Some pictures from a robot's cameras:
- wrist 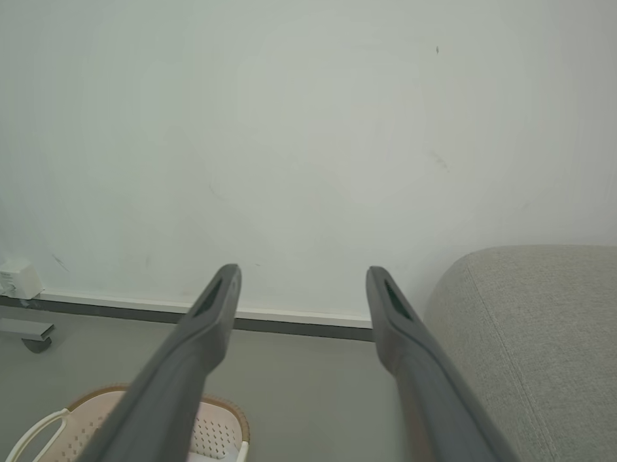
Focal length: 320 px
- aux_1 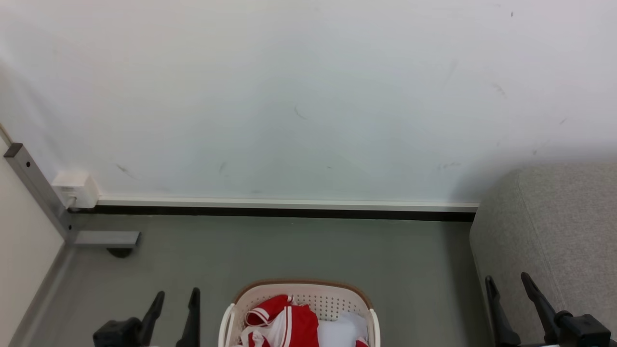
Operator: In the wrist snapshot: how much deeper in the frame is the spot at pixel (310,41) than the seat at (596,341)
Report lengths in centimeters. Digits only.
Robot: 24.2
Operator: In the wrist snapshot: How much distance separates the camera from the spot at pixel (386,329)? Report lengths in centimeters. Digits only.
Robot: 8.4
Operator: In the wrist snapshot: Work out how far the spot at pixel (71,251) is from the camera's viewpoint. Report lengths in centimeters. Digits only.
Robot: 80.2
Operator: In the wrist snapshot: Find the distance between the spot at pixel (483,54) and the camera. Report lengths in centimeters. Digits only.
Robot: 48.0
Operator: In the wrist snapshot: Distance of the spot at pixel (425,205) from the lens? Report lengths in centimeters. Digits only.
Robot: 59.2
